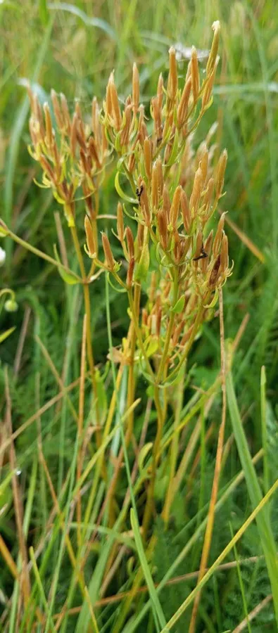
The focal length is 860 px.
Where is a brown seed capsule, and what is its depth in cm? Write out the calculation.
Location: (115, 103)
Edges: (111, 72), (118, 131)
Size in pixels = √((118 − 111)² + (131 − 72)²) = 59 px
Actual size ≈ 1.0 cm
Depth = focal length × actual size ÷ size in pixels = 860 × 1.0 ÷ 59 = 14.6 cm
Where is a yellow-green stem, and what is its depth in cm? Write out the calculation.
Location: (89, 332)
Edges: (74, 226), (100, 444)
Size in pixels = √((100 − 74)² + (444 − 226)²) = 220 px
Actual size ≈ 4.7 cm
Depth = focal length × actual size ÷ size in pixels = 860 × 4.7 ÷ 220 = 18.4 cm
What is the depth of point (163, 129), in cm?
15.2
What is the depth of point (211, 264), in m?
0.149
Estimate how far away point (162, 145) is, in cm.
15.3
